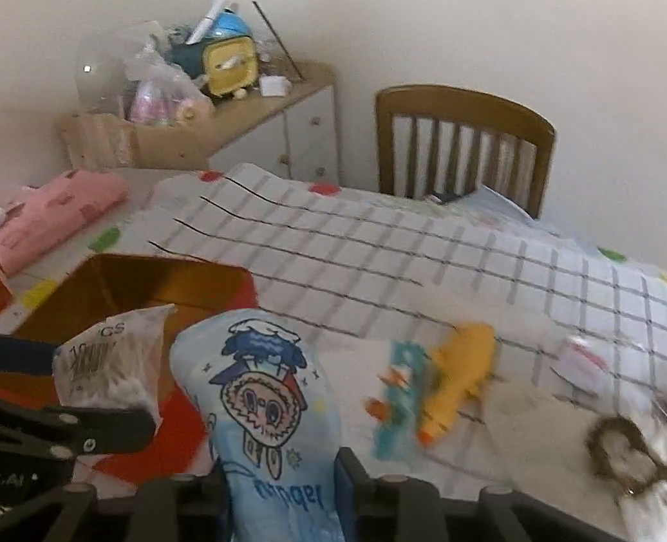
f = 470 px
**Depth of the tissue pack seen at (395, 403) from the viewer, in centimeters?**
I'd estimate 32.3 centimeters.

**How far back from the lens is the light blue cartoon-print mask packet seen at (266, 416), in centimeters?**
12.2 centimeters.

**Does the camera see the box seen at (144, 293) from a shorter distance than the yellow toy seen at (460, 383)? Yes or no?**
No

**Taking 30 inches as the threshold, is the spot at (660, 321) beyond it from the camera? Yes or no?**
No

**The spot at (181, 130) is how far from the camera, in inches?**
29.3 inches.

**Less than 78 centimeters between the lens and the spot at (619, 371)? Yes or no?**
Yes

